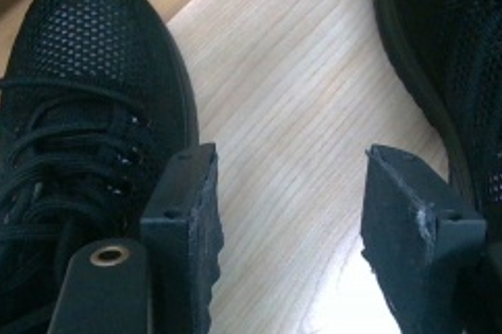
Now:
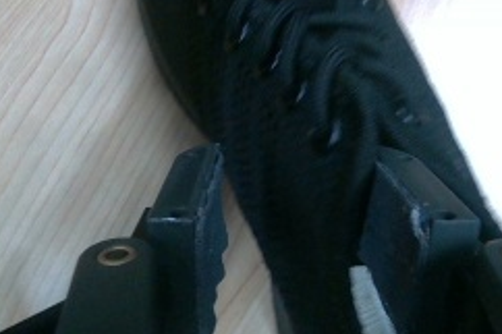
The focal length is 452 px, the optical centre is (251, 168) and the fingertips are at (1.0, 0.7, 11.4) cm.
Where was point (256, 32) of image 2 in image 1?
out of view
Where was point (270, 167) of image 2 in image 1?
out of view
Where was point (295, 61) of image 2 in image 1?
out of view
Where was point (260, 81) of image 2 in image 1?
out of view
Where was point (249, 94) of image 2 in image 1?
out of view
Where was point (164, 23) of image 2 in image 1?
out of view
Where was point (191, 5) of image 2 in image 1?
out of view
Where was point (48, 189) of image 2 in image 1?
[279, 106]
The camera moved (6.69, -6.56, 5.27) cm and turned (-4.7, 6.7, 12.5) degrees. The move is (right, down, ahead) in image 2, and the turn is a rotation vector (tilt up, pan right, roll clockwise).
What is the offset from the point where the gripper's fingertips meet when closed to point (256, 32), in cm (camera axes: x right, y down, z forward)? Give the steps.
Match in image 1: out of view, so can't triangulate
Estimated depth ≈ 13.1 cm
Right of the camera = (x − centre x) × depth ÷ focal length = (256 − 251) × 13.1 ÷ 452 = 0.1 cm
Down from the camera = (y − centre y) × depth ÷ focal length = (32 − 168) × 13.1 ÷ 452 = -3.9 cm
Offset = (right, down, depth) − fingertips = (0.1, -3.9, 13.1) − (1.0, 0.7, 11.4) = (-0.9, -4.6, 1.7) cm
Between the fingers? no
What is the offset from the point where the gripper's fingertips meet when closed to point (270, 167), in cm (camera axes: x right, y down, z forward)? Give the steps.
Match in image 1: out of view, so can't triangulate
Estimated depth ≈ 11.4 cm
Right of the camera = (x − centre x) × depth ÷ focal length = (270 − 251) × 11.4 ÷ 452 = 0.5 cm
Down from the camera = (y − centre y) × depth ÷ focal length = (167 − 168) × 11.4 ÷ 452 = 0.0 cm
Offset = (right, down, depth) − fingertips = (0.5, 0.0, 11.4) − (1.0, 0.7, 11.4) = (-0.5, -0.7, 0.0) cm
Between the fingers? yes
